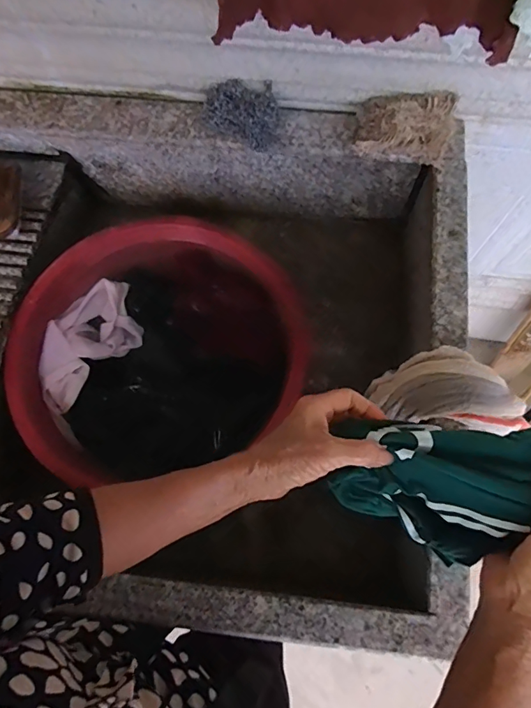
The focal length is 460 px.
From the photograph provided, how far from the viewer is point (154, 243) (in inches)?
26.06

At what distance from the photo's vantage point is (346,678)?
1.039 metres

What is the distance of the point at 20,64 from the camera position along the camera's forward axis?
23.19 inches

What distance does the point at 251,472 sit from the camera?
34.5cm

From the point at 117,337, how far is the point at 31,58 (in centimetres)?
35.4

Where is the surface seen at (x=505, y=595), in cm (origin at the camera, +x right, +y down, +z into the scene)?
(16.1, 16.2, 30.6)

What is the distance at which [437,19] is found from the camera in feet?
1.337

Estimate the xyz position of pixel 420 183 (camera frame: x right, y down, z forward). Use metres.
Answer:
(0.221, -0.243, 0.669)

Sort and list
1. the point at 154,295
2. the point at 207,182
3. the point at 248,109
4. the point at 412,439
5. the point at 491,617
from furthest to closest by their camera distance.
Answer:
1. the point at 207,182
2. the point at 154,295
3. the point at 248,109
4. the point at 412,439
5. the point at 491,617

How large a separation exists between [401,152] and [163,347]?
38.3 centimetres

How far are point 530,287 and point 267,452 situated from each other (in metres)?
0.817

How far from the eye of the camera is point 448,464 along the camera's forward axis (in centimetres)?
36.0

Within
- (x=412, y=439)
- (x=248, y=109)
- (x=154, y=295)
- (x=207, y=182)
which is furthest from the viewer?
(x=207, y=182)

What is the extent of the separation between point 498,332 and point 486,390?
0.803m

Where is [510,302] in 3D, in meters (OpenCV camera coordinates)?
(0.528, -0.111, 0.999)

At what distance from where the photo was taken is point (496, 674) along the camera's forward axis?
0.940 ft

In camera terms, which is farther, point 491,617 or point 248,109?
point 248,109

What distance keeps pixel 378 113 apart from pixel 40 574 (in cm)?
56.1

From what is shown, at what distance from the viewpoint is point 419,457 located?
36.6 cm

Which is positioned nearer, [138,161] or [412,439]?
[412,439]

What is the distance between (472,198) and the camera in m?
0.716

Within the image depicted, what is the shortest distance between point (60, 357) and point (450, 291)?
1.612 feet

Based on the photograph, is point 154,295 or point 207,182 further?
point 207,182
